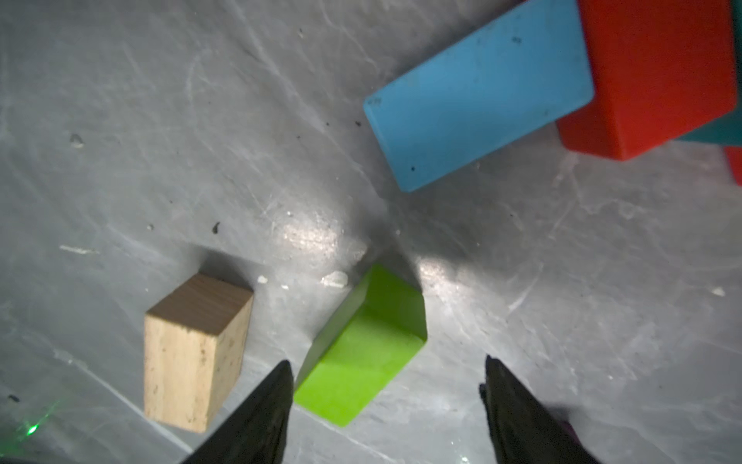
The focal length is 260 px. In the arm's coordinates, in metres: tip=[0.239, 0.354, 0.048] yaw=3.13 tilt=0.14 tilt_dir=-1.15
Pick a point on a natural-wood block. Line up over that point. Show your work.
Natural-wood block: at (193, 349)
Going straight down, the gripper lands at: (380, 358)
Gap right in the image: about -0.078 m
Gap up in the image: about -0.001 m
Image right, in the arm's axes = (cos(yaw), sin(yaw)) = (cos(3.13), sin(3.13)) = (-1.000, 0.012)
Image up, in the arm's axes = (-sin(yaw), cos(yaw)) = (-0.012, -1.000)
Move = gap right * image right + gap up * image up = -0.078 * (-1.000, 0.012) + (-0.001) * (-0.012, -1.000) = (0.078, 0.000) m
New position = tip + move = (0.239, 0.354) + (0.078, 0.000) = (0.317, 0.354) m
Distance to move = sqrt(0.078^2 + 0.000^2) = 0.078 m
Lined up before the move (within 0.02 m)? 0.078 >= 0.02, so no
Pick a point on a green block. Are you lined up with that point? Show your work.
Green block: at (361, 349)
Going straight down, the gripper lands at: (380, 358)
Gap right in the image: about -0.007 m
Gap up in the image: about 0.003 m
Image right, in the arm's axes = (cos(yaw), sin(yaw)) = (cos(3.13), sin(3.13)) = (-1.000, 0.012)
Image up, in the arm's axes = (-sin(yaw), cos(yaw)) = (-0.012, -1.000)
Move = gap right * image right + gap up * image up = -0.007 * (-1.000, 0.012) + 0.003 * (-0.012, -1.000) = (0.007, -0.003) m
New position = tip + move = (0.239, 0.354) + (0.007, -0.003) = (0.246, 0.351) m
Distance to move = sqrt(0.007^2 + (-0.003)^2) = 0.008 m
Lined up (within 0.02 m)? 0.008 < 0.02, so yes
